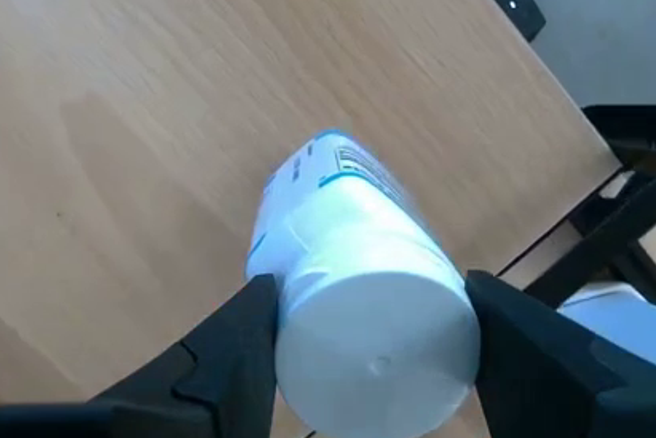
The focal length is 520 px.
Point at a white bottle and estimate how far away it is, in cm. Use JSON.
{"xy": [353, 294], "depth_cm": 8.4}
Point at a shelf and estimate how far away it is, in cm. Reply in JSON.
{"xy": [43, 109], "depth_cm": 16.3}
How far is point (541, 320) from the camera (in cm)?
8.1
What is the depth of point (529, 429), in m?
0.075
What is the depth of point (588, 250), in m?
0.150
